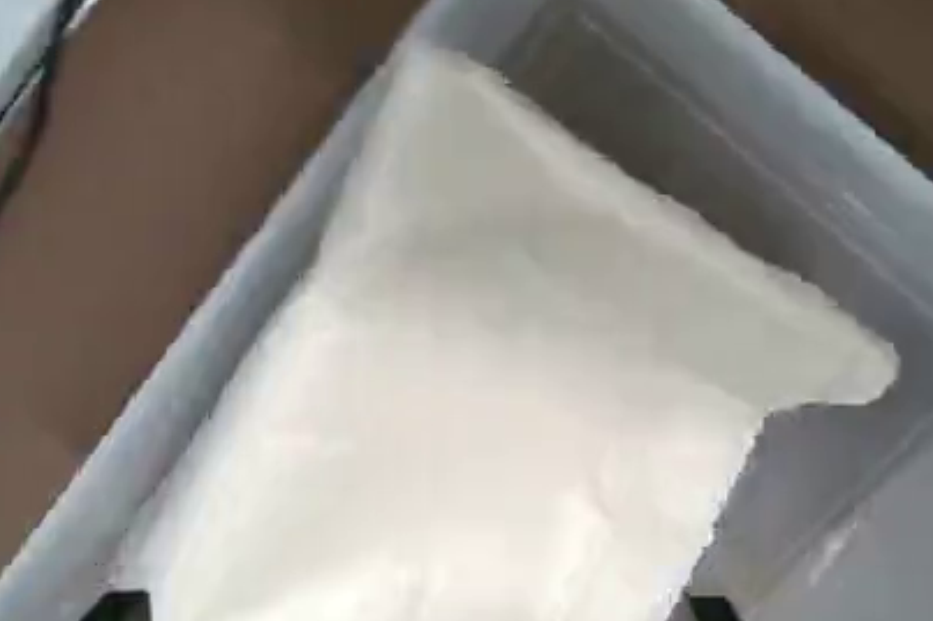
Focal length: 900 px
What is the depth gap between the gripper fingertips and the box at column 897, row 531, along the approach direction only? A rough figure will do.
approx. 17 cm
Gripper needs to go left or right to reach the box?
right
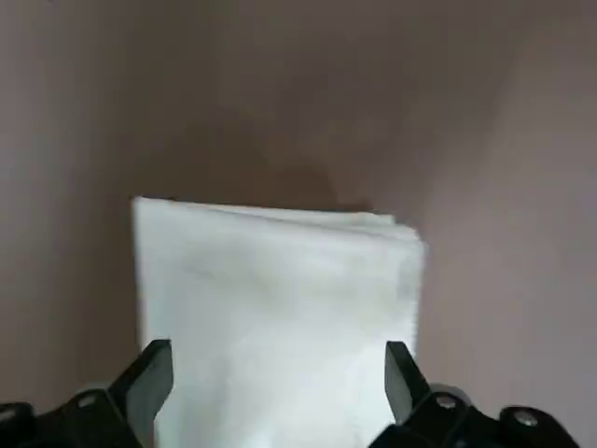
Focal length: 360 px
What is the depth gap between the gripper fingertips and the cloth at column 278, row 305, along the approach direction only? A rough figure will do.
approx. 10 cm
